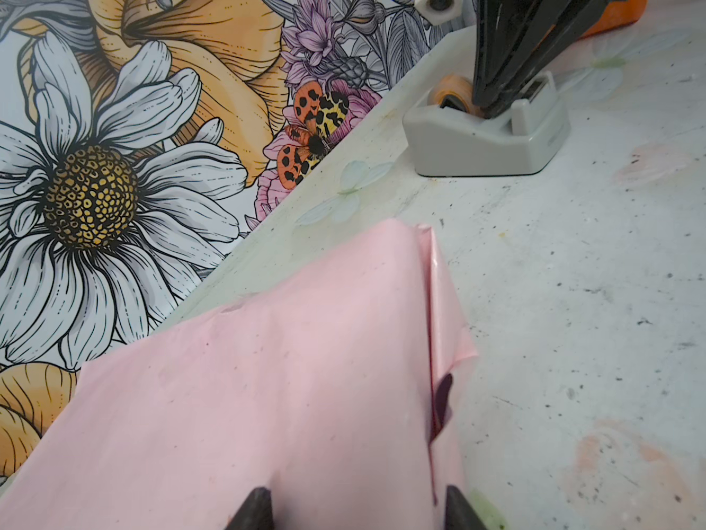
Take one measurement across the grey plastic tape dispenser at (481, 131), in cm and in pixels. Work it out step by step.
Physical size: about 11.9 cm
Edge pixels: (408, 144), (568, 118)
Apparent size = sqrt((568 - 408)^2 + (144 - 118)^2) = 162 px
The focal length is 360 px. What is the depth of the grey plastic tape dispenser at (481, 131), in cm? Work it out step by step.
Distance = focal length * physical size / apparent size = 360 * 11.9 / 162 = 26.4 cm
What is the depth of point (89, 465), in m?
0.149
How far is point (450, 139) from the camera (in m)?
0.275
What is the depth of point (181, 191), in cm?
42.7
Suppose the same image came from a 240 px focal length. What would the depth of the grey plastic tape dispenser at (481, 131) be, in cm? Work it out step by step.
Distance = focal length * physical size / apparent size = 240 * 11.9 / 162 = 17.6 cm
